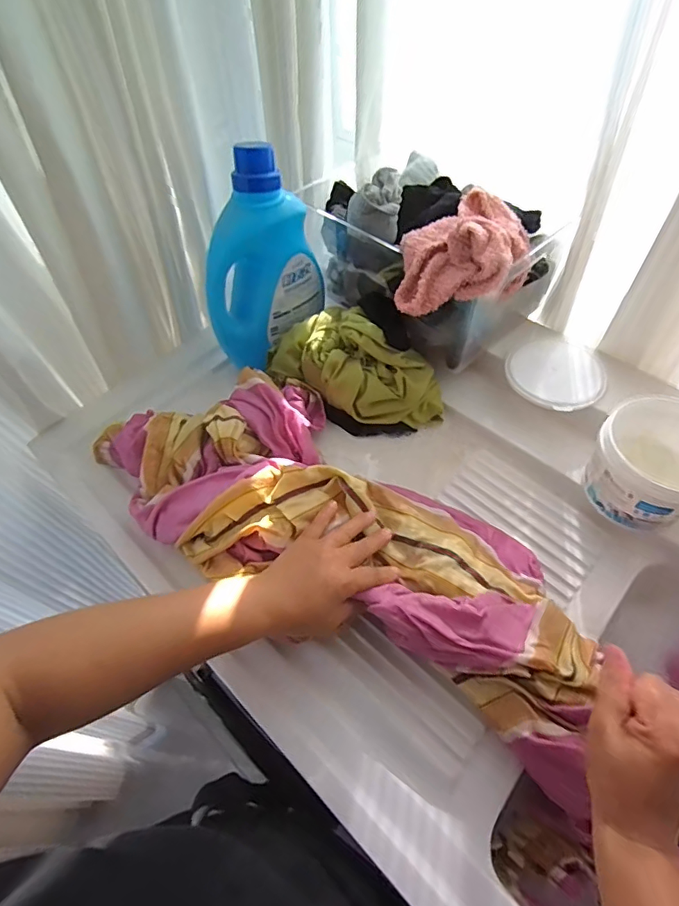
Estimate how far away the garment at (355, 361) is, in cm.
66.8
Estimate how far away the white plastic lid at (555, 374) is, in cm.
64.9
